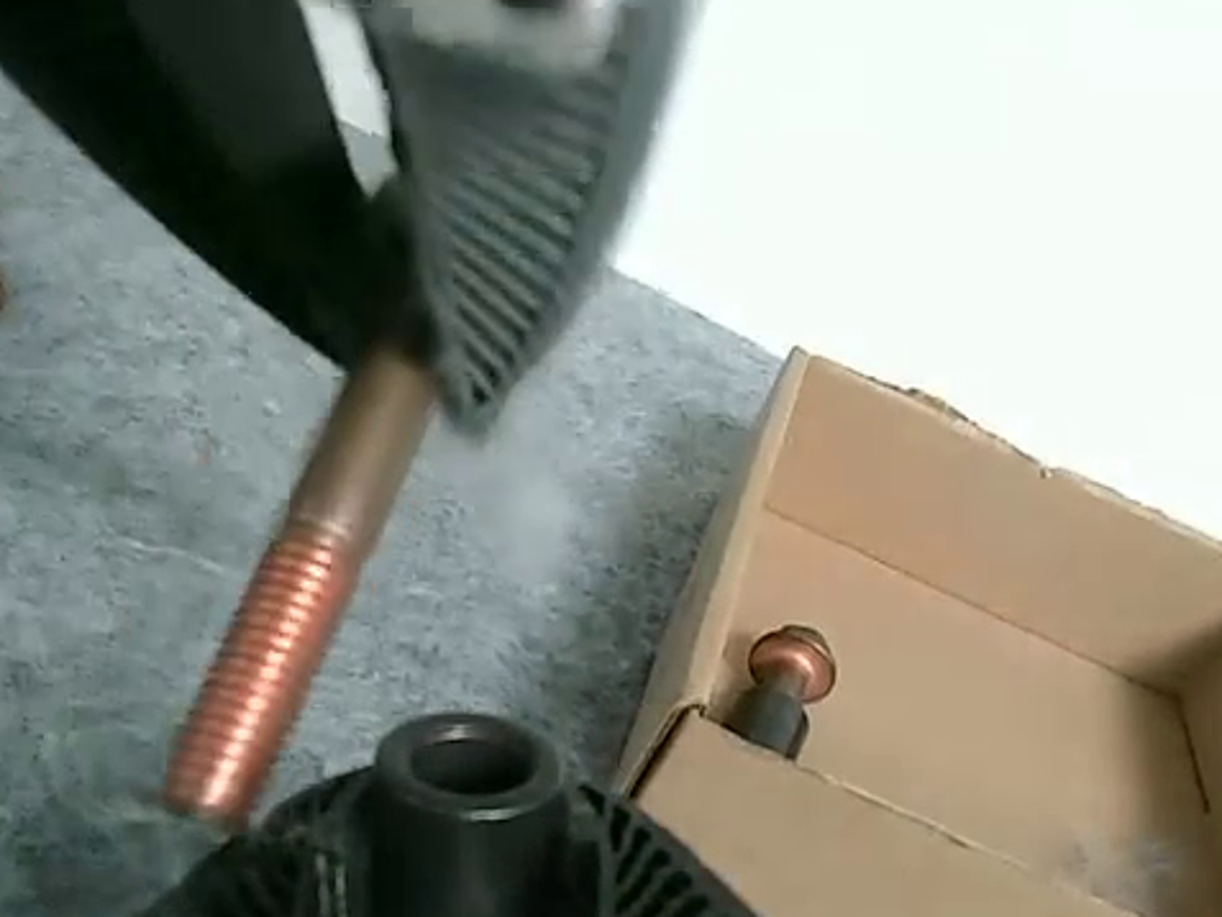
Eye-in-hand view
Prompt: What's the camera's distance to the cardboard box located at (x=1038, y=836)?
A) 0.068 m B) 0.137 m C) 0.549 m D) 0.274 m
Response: D)

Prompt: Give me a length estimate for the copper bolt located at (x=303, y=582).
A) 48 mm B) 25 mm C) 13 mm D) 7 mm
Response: A)

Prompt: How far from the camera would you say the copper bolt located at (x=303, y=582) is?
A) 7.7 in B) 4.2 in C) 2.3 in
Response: B)

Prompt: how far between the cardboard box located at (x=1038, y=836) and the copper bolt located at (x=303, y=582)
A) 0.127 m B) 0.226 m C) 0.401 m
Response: B)

